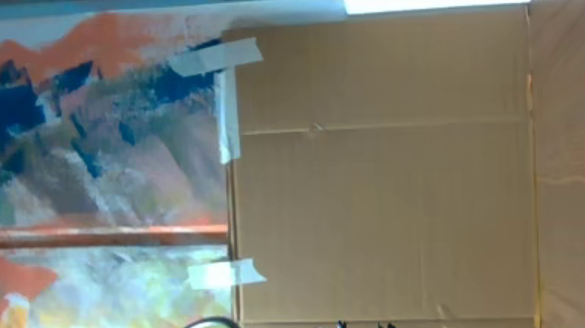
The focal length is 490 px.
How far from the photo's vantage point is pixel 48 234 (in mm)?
1068

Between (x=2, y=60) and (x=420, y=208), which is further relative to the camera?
(x=2, y=60)

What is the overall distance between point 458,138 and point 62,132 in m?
0.808

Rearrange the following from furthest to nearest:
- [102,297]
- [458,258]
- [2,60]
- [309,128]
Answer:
[2,60]
[102,297]
[309,128]
[458,258]

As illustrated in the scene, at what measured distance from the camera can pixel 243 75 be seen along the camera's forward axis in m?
0.999

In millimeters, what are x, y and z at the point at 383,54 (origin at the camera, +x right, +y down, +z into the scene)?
(179, -211, 945)

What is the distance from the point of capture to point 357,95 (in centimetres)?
95.1

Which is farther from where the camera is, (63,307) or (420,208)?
(63,307)

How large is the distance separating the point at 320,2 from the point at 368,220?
0.436 m

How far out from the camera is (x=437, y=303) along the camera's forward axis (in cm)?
89.8

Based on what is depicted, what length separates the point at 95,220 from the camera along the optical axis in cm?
104.9

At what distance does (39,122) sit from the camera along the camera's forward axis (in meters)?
1.085

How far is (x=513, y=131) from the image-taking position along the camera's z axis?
2.916 feet

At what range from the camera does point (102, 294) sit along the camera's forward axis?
1037 millimetres

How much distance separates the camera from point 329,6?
96.7 cm

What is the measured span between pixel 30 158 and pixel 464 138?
2.923 feet

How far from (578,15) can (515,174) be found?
32.6cm

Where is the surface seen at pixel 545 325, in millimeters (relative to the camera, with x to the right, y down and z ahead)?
(465, 297, 828)

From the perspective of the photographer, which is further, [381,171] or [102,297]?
[102,297]

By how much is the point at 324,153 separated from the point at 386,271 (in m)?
0.260

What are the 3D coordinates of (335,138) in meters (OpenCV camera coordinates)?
(0.087, -0.049, 0.955)

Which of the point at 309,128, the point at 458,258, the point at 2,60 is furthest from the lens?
the point at 2,60

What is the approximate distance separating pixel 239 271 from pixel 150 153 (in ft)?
0.989
